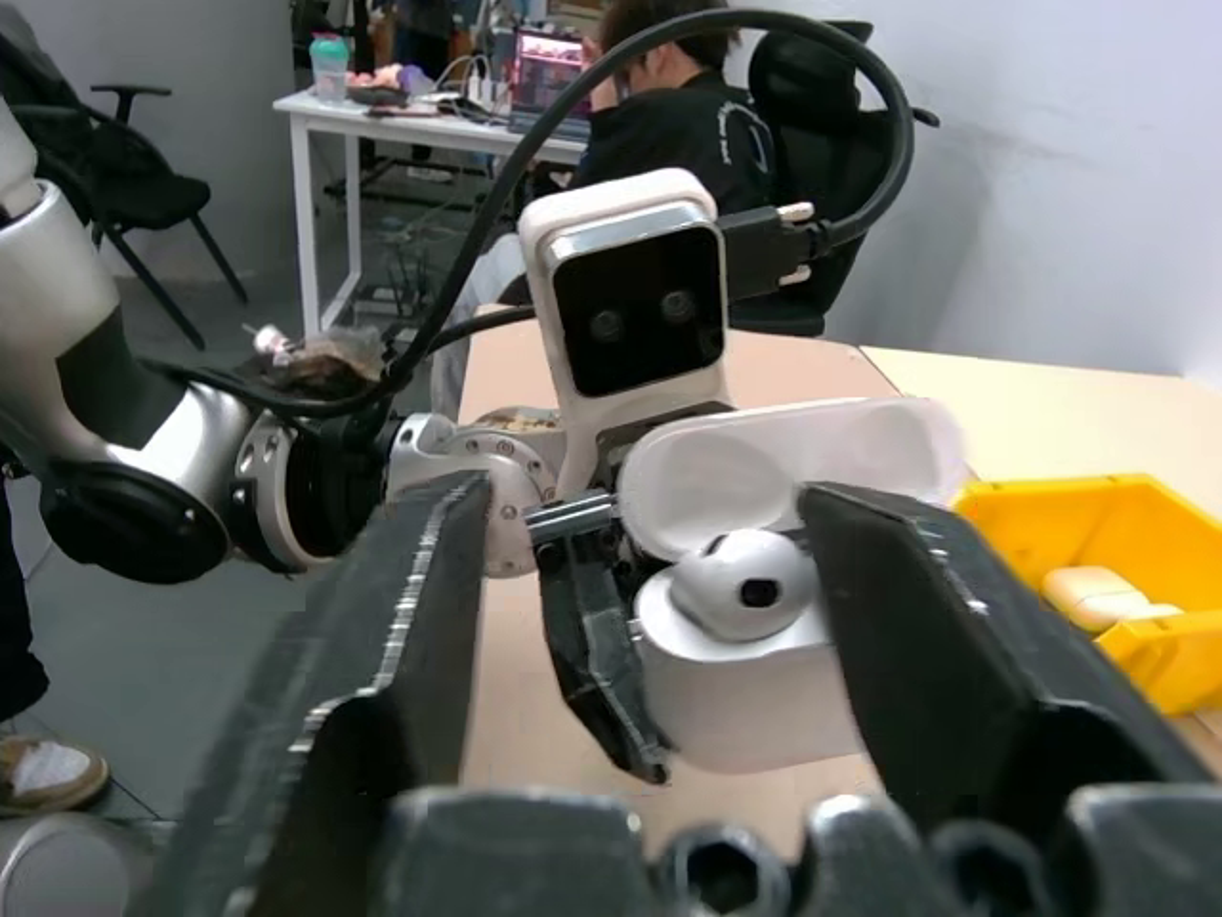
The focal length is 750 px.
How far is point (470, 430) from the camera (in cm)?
27.5
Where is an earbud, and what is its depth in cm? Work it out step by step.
Location: (745, 587)
Edges: (703, 629), (785, 538)
Size in pixels = √((785 − 703)² + (629 − 538)²) = 122 px
Actual size ≈ 1.8 cm
Distance = focal length × actual size / size in pixels = 750 × 1.8 / 122 = 11.1 cm
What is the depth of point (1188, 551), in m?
0.40
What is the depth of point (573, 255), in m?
0.16
